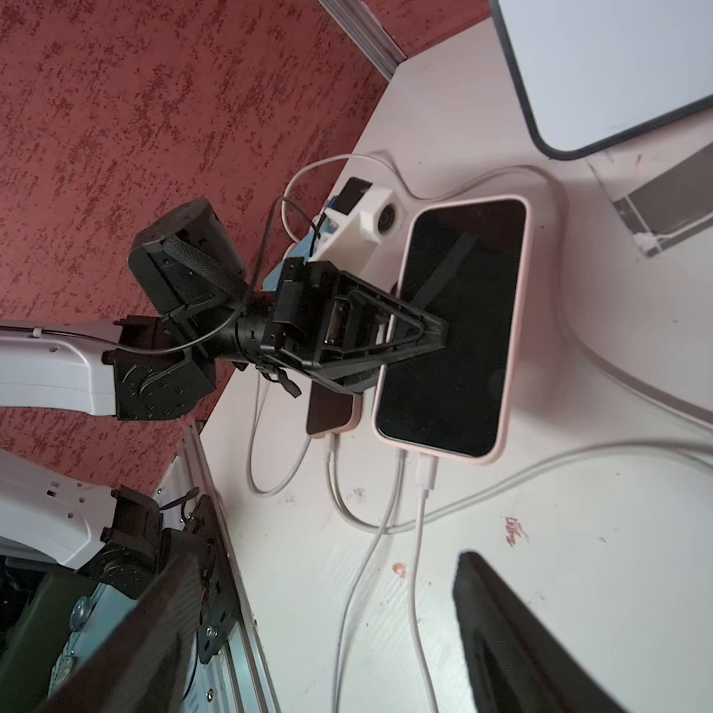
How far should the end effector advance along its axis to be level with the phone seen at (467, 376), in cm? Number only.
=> 13.0
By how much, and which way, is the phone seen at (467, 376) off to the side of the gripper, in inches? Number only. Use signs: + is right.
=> 3.1
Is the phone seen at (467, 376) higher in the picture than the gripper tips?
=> yes
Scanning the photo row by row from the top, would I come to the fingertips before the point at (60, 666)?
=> yes
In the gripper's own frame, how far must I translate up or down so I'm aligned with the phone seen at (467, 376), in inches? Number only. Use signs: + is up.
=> -0.9
